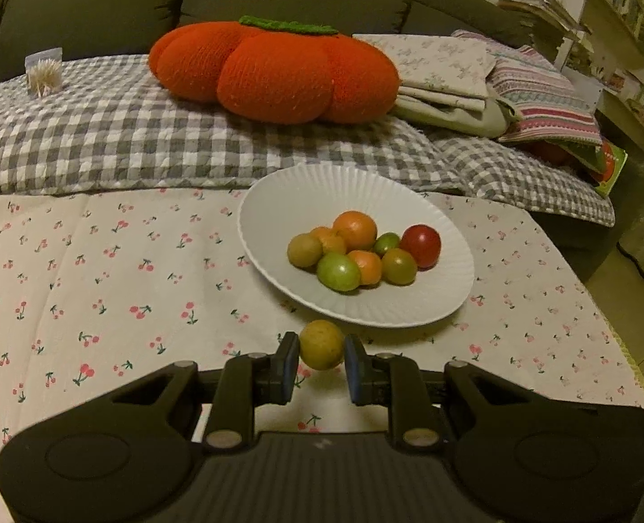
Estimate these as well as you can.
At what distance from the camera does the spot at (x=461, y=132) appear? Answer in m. around 0.580 m
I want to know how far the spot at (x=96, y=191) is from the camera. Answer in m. around 0.303 m
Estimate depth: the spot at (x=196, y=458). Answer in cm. around 5.3 cm
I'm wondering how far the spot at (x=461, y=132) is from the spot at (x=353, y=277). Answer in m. around 0.492 m
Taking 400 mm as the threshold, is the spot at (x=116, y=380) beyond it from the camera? no
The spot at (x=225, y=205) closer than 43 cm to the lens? yes
